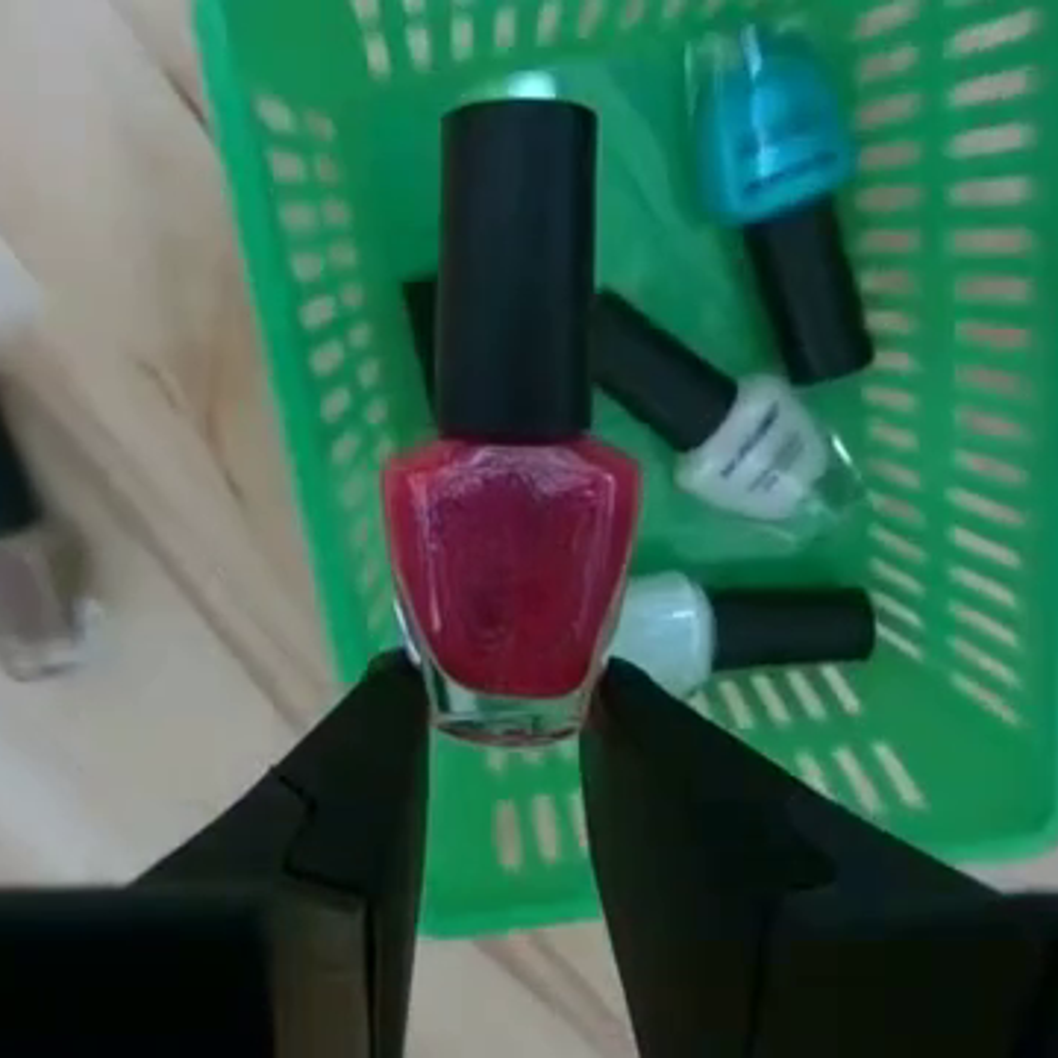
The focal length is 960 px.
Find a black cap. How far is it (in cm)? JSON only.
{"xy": [515, 142], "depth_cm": 8.5}
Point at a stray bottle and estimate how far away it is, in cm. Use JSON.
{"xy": [19, 559], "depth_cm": 18.4}
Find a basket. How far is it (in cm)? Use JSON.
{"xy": [933, 736], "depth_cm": 16.9}
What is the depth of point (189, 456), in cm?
19.2
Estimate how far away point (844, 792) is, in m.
0.168
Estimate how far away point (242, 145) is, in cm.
12.1
